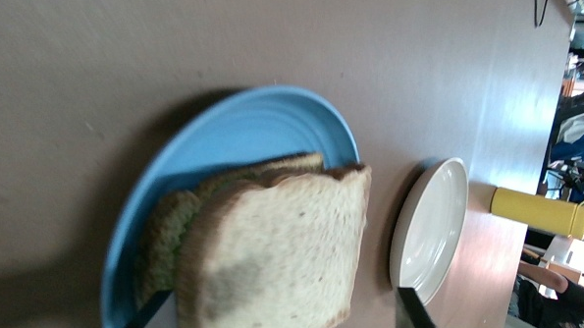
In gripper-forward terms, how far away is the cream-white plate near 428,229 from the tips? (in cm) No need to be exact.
Looks like 34 centimetres.
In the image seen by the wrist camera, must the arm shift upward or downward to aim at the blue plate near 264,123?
Up, toward the blue plate near 264,123.
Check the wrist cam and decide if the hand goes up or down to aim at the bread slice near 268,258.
Up, as the camera sees it.
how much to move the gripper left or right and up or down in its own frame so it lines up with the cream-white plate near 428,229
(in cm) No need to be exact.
It's 17 centimetres right and 7 centimetres down.
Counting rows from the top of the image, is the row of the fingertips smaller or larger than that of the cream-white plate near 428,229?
The row number is larger for the fingertips.
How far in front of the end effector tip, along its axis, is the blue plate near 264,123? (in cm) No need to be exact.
The blue plate near 264,123: 8 centimetres.
